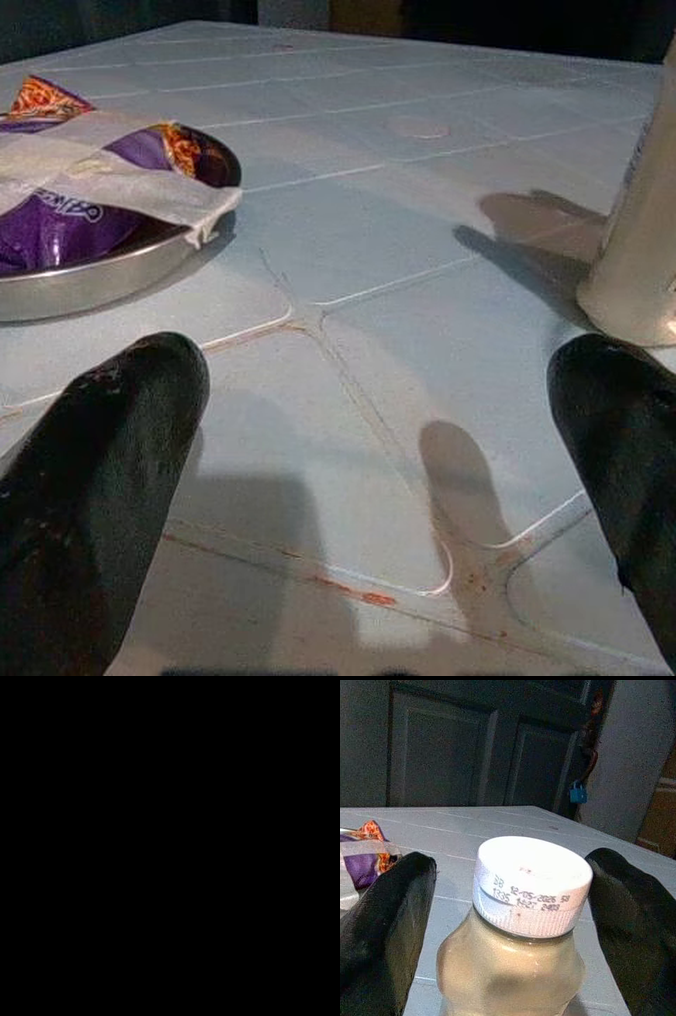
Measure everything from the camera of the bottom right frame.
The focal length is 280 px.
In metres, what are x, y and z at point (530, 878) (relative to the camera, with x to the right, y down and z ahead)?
(0.006, 0.008, 0.073)

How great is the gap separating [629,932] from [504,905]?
0.032 metres

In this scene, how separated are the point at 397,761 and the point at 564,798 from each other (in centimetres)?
56.6

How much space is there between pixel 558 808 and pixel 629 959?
90.0 cm

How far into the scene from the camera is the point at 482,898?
0.078 m

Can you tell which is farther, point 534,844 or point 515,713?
point 515,713

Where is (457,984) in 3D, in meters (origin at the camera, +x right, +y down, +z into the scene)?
(-0.016, 0.044, 0.090)

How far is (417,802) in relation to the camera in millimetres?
628

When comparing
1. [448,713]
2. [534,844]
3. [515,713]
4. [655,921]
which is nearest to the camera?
[655,921]

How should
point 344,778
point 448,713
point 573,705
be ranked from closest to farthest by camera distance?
point 344,778 < point 448,713 < point 573,705

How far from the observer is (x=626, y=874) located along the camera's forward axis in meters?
0.080

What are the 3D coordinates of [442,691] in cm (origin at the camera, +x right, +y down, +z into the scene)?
(-13.7, -32.8, 57.8)

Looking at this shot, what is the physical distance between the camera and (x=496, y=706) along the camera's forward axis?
671mm

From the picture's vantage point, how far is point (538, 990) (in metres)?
0.081

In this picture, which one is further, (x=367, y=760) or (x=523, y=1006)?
(x=367, y=760)

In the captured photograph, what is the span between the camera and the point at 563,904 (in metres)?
0.074

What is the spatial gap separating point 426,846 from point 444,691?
358 millimetres

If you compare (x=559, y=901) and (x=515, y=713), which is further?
(x=515, y=713)

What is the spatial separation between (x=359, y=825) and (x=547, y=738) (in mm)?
587

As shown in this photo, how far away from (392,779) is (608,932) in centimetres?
58.4

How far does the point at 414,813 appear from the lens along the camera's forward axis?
0.580 m

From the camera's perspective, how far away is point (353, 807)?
1.789ft

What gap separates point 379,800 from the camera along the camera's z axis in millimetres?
570
